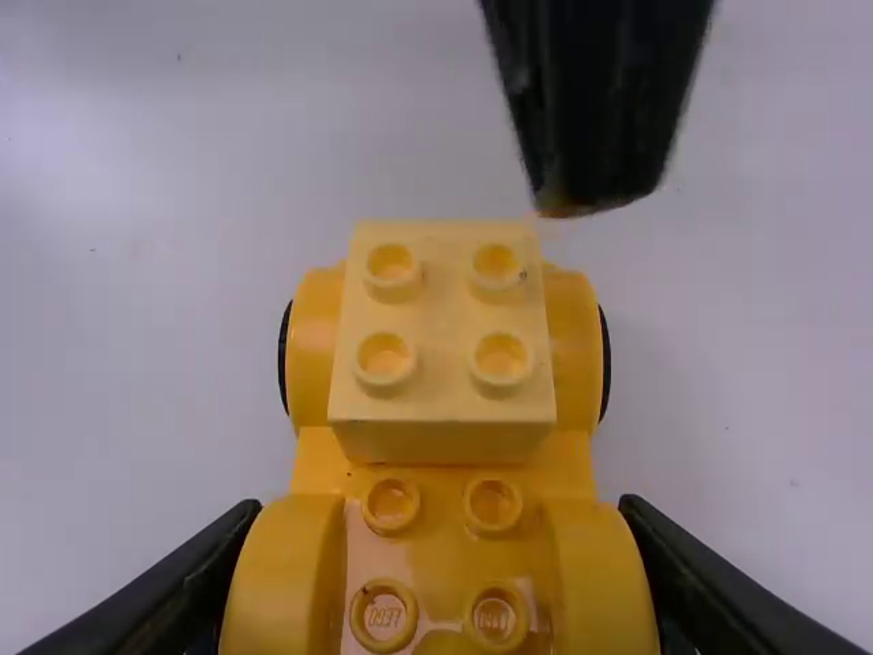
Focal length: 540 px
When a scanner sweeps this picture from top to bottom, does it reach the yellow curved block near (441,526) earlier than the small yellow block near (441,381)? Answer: no
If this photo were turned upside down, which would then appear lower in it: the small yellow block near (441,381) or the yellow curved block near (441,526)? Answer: the small yellow block
